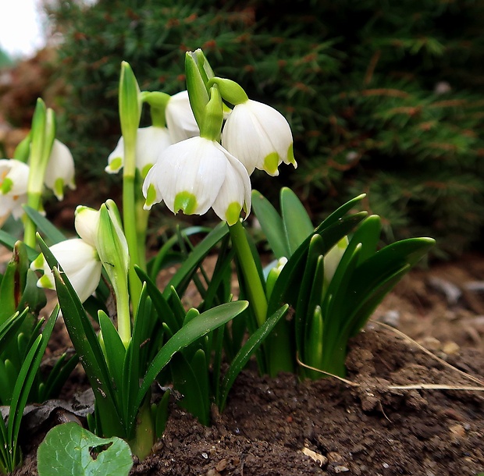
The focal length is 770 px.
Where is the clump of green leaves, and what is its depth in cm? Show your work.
Pixel: (328, 280)
Opposite edges: (301, 374), (350, 200)
Size in pixels = sqrt((350 - 301)^2 + (374 - 200)^2) = 181 px
Physical size: about 5.3 cm
Depth = focal length * physical size / size in pixels = 770 * 5.3 / 181 = 22.5 cm
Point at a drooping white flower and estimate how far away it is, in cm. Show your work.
Pixel: (199, 180)
Opposite edges: (148, 172), (250, 190)
Size in pixels = sqrt((250 - 148)^2 + (190 - 172)^2) = 104 px
Physical size: about 2.6 cm
Depth = focal length * physical size / size in pixels = 770 * 2.6 / 104 = 19.2 cm
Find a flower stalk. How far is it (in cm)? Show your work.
Pixel: (129, 172)
Opposite edges: (124, 62), (133, 310)
Size in pixels = sqrt((133 - 124)^2 + (310 - 62)^2) = 248 px
Physical size: about 7.5 cm
Depth = focal length * physical size / size in pixels = 770 * 7.5 / 248 = 23.3 cm
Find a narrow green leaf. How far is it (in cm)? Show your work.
Pixel: (86, 346)
Opposite edges: (37, 234), (120, 434)
Size in pixels = sqrt((120 - 37)^2 + (434 - 234)^2) = 217 px
Physical size: about 5.7 cm
Depth = focal length * physical size / size in pixels = 770 * 5.7 / 217 = 20.2 cm
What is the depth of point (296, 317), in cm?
22.8
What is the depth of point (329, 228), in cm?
21.5
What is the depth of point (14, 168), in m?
0.267
